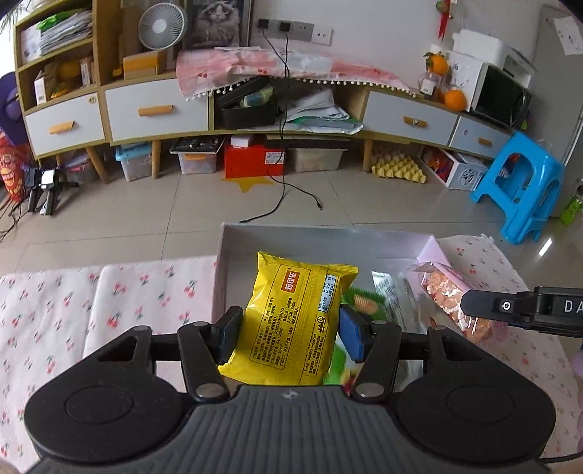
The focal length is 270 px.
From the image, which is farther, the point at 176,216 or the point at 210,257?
the point at 176,216

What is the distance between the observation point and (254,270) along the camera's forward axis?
279 millimetres

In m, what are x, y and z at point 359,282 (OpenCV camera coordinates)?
(0.076, 0.038, 0.287)

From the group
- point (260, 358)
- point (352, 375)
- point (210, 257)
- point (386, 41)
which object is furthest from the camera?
point (386, 41)

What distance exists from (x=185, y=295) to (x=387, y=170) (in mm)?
1085

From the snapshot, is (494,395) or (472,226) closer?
(494,395)

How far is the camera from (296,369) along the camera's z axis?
119 millimetres

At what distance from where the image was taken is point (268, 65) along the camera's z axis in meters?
0.723

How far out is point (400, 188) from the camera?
108.2 centimetres

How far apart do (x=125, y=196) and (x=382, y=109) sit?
99.8cm

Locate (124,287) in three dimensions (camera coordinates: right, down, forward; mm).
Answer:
(-172, 41, 244)

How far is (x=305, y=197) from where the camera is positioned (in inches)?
37.05

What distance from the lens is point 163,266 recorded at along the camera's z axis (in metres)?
0.270

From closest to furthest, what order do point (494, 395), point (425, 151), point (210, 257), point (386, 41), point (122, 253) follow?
point (494, 395) < point (210, 257) < point (122, 253) < point (386, 41) < point (425, 151)

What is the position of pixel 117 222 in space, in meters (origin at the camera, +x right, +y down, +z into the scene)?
(-0.567, -0.083, 0.766)

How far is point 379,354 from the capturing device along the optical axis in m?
0.076

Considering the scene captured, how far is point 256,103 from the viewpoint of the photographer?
76.5cm

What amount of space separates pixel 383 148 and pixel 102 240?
126.4 cm

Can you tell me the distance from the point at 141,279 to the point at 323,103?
0.874m

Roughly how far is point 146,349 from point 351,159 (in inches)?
48.74

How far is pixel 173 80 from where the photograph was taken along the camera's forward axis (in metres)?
0.668

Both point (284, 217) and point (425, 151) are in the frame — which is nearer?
point (284, 217)

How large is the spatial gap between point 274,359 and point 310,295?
0.125 ft
